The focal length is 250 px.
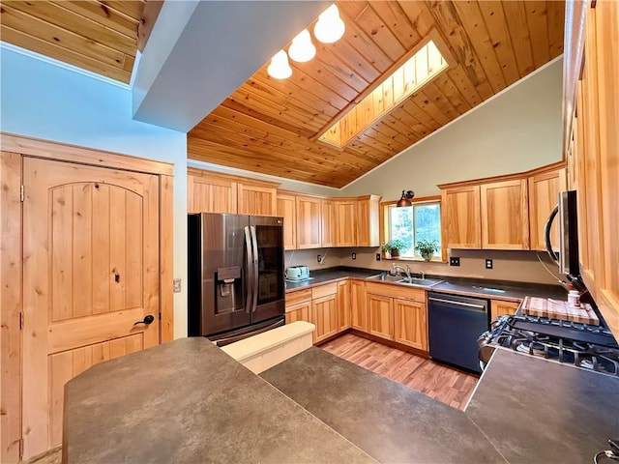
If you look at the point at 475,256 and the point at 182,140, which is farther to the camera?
the point at 475,256

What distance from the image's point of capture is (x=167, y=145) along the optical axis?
2.00 metres

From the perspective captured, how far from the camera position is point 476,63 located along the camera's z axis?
2.48m

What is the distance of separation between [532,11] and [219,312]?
141 inches

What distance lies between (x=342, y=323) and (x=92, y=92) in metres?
3.65

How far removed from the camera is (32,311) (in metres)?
1.49

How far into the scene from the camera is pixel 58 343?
5.15 feet

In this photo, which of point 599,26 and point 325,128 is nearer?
point 599,26

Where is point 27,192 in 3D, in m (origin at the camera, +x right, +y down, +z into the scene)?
(-1.64, -0.23, 1.47)

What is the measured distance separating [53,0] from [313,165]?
278 centimetres

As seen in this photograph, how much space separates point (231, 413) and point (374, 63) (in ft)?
8.65

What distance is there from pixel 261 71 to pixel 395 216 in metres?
2.90

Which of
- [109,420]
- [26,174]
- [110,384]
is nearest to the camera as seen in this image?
[109,420]

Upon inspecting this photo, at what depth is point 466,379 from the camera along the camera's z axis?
105 inches

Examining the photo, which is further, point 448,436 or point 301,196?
point 301,196

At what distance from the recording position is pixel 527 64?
2668 millimetres

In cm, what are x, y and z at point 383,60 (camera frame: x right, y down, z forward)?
(65, -151, 222)

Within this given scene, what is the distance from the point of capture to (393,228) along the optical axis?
4.16 meters

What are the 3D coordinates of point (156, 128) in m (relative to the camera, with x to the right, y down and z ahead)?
(-1.18, -0.80, 1.94)

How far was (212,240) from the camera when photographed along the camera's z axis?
2215 millimetres

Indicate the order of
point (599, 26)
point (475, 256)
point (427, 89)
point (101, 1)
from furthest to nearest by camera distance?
point (475, 256)
point (427, 89)
point (101, 1)
point (599, 26)

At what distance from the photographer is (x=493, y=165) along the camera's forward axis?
10.2ft

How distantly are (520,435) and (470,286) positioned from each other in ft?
8.84
